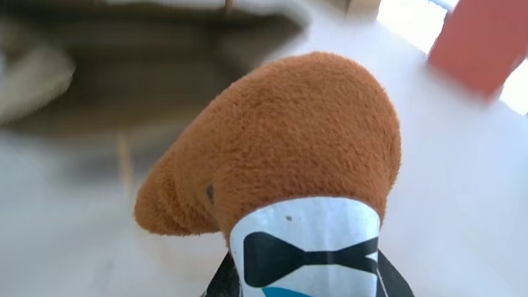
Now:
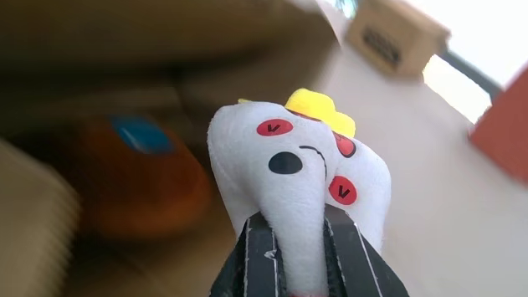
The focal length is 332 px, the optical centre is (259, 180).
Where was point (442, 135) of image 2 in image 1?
[402, 62]
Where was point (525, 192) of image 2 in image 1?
[486, 104]
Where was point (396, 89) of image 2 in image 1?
[352, 25]
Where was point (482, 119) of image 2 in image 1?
[438, 40]
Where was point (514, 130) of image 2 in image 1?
[469, 45]
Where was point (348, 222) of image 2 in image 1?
on the gripper
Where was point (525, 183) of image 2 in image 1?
[486, 95]
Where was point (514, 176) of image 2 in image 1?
[475, 90]
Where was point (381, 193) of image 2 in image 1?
moved
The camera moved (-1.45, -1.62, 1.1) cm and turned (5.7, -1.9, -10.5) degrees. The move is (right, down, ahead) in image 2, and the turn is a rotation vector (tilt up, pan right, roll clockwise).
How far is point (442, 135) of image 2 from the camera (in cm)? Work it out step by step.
Same point in image 1: (402, 62)
Lens distortion: small
Without the rotation = (402, 62) rotated by (-5.7, 1.9, 10.5) degrees = (427, 125)
Disparity in x = 427 - 442 = -15 px
Pixels from centre = 427 - 259 = 168 px
Depth = (focal length · move right - pixels from centre · move ahead) / disparity = (332 · (-1.45) - 168 · 1.1) / (-15) = (-481.4 - 184.8) / (-15) = -666.2 / (-15) = 44.4 cm
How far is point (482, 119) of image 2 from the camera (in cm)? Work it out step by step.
Same point in image 1: (438, 40)
Lens distortion: small
Without the rotation = (438, 40) rotated by (-5.7, 1.9, 10.5) degrees = (466, 110)
Disparity in x = 466 - 482 = -16 px
Pixels from centre = 466 - 259 = 207 px
Depth = (focal length · move right - pixels from centre · move ahead) / disparity = (332 · (-1.45) - 207 · 1.1) / (-16) = (-481.4 - 227.7) / (-16) = -709.1 / (-16) = 44.3 cm
